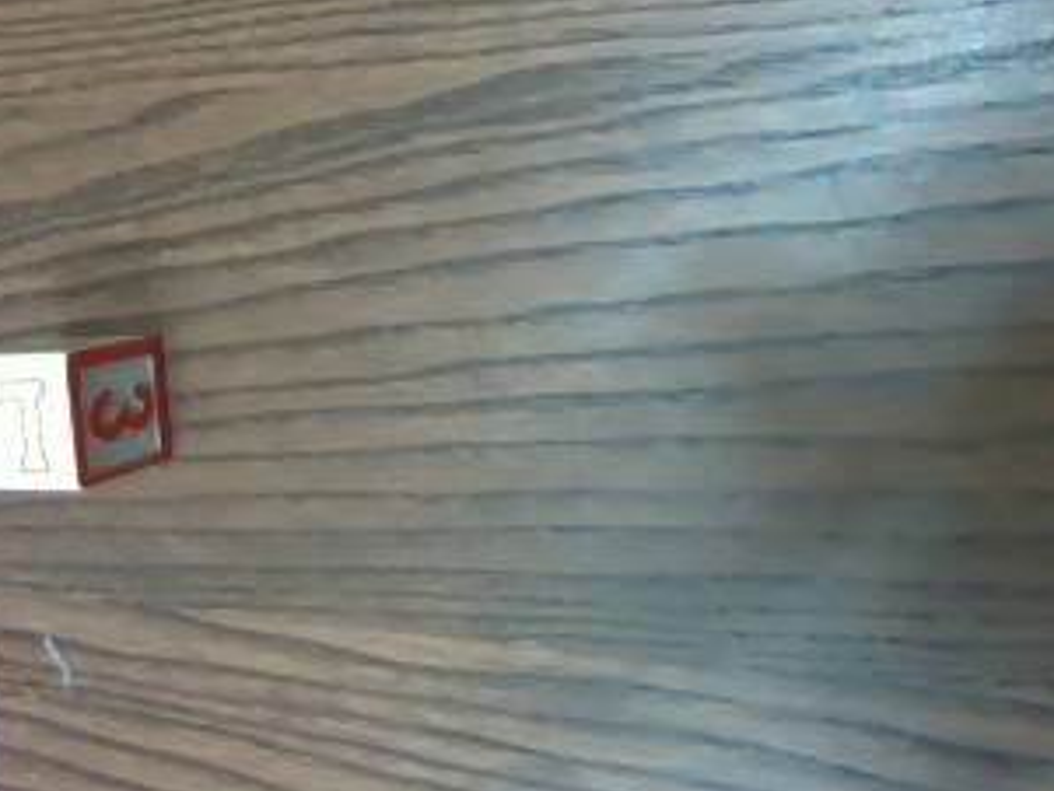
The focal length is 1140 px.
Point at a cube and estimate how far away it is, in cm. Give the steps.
Position in the image: (68, 411)
Endpoints: (58, 350), (72, 489)
Span in pixels = sqrt((72 - 58)^2 + (489 - 350)^2) = 140 px
True span: about 2.9 cm
Distance from the camera = focal length * true span / span in pixels = 1140 * 2.9 / 140 = 23.6 cm
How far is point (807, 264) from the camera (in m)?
0.214
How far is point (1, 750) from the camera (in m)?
0.287
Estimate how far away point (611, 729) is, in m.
0.232
